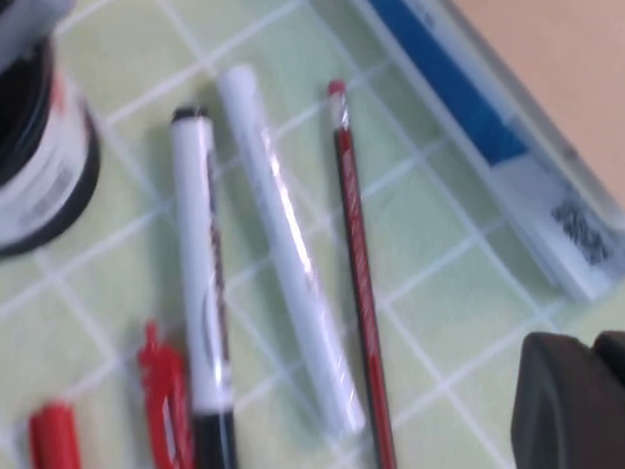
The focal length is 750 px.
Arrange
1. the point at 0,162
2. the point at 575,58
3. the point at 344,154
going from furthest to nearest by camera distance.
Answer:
the point at 344,154 > the point at 575,58 > the point at 0,162

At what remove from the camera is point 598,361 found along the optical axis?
0.347 feet

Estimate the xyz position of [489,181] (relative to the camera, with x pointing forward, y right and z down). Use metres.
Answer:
(0.294, 0.068, -0.020)

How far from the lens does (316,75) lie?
0.30 meters

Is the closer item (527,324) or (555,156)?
(555,156)

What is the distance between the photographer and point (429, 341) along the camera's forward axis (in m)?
0.29

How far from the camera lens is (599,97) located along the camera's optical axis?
0.867ft

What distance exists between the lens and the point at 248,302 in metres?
0.29

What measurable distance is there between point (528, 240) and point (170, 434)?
15.4 cm

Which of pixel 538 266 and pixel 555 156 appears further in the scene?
pixel 538 266

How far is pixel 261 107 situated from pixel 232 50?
0.099 feet

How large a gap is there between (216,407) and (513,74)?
15.6 cm

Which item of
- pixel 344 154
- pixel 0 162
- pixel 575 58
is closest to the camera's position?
pixel 0 162

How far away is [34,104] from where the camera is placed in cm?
19.5

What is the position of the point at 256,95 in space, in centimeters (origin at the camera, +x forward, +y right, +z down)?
(28.7, -2.1, -5.3)

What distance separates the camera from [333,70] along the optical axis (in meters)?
0.30

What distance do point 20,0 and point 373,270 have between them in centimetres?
16.7

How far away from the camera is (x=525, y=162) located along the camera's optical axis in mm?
288

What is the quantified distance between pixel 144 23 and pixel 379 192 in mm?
115

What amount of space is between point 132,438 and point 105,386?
21mm

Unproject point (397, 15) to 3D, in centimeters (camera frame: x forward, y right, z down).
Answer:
(29.2, 3.2, -8.4)

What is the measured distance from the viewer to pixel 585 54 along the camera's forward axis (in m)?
0.27

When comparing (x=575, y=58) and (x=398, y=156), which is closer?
(x=575, y=58)
